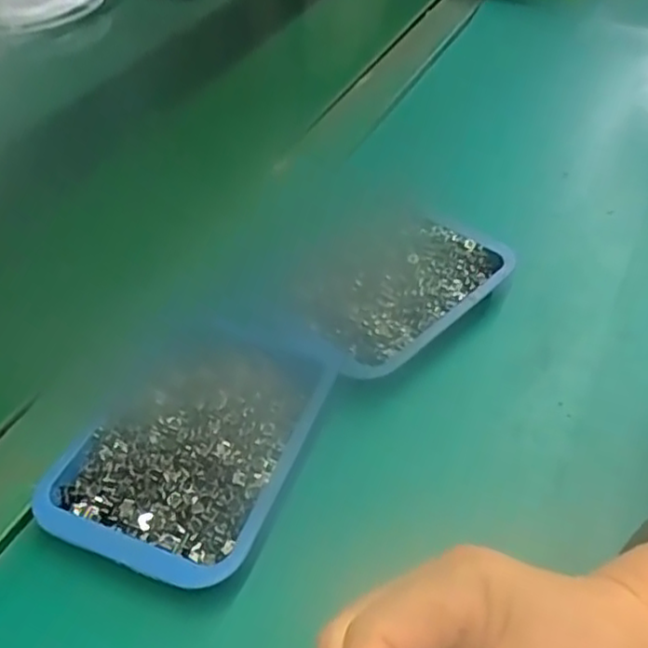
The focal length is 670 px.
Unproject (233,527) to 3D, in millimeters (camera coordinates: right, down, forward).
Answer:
(-44, 100, 329)

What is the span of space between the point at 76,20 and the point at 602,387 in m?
0.76

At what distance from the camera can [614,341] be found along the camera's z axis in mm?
425

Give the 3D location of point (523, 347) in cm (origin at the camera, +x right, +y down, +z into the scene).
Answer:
(12.7, 1.5, 42.7)

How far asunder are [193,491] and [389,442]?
108mm

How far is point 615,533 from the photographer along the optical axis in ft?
1.11

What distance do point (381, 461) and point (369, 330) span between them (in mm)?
82

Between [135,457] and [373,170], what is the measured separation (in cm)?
70.8

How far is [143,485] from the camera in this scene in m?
0.34

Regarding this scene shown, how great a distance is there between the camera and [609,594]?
23.7 cm

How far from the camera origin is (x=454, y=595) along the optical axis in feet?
0.69

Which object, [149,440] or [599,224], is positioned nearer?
[149,440]

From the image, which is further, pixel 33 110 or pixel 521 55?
pixel 33 110

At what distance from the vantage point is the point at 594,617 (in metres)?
0.22

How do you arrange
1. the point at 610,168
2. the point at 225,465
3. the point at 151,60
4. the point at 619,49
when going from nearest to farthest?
the point at 225,465 → the point at 619,49 → the point at 610,168 → the point at 151,60

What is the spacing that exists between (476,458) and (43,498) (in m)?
0.23

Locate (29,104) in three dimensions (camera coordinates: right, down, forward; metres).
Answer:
(-0.456, -0.339, 1.039)

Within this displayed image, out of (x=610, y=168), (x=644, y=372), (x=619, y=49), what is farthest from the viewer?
(x=610, y=168)

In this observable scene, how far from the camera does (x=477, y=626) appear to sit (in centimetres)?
20.7

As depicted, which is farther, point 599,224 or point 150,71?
point 150,71

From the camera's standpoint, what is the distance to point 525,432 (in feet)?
1.24

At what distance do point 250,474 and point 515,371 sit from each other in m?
0.17

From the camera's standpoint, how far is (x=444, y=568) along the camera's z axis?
216 mm
